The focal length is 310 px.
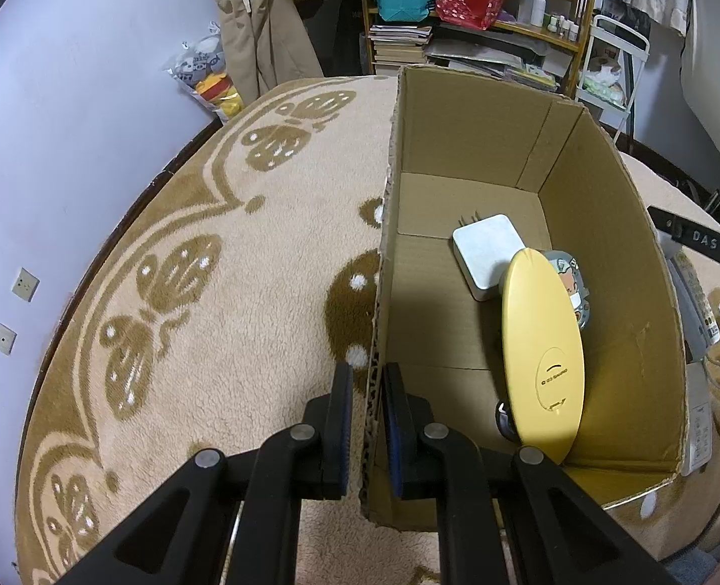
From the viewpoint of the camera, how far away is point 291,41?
2.378 feet

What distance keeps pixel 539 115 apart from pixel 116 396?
0.420 m

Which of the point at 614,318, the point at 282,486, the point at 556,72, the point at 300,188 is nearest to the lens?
the point at 282,486

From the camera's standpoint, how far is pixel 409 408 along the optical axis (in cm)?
8.7

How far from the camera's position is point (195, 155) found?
357 mm

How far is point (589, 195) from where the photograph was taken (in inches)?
6.44

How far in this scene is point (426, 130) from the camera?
211mm

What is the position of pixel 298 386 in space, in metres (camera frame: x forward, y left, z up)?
(0.195, 0.041, -0.062)

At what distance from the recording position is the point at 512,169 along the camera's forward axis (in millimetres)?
226

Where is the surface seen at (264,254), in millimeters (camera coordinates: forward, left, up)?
(249, 80, 32)

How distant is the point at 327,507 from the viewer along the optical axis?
159 mm

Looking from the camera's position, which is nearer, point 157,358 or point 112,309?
point 157,358

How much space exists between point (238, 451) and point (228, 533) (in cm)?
14.3

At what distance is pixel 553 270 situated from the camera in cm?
14.6

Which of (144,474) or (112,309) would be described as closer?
(144,474)

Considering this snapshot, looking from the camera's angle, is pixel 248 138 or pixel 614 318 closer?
pixel 614 318

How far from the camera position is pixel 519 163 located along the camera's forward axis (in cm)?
21.8

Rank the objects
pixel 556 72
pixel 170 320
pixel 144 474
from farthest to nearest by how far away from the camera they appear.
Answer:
pixel 556 72 → pixel 170 320 → pixel 144 474

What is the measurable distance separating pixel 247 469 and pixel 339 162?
0.289 m

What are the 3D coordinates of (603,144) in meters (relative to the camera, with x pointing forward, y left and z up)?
(0.138, -0.160, 0.098)

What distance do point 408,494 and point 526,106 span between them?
0.775ft

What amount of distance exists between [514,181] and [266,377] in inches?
10.17

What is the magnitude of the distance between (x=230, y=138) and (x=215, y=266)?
220mm
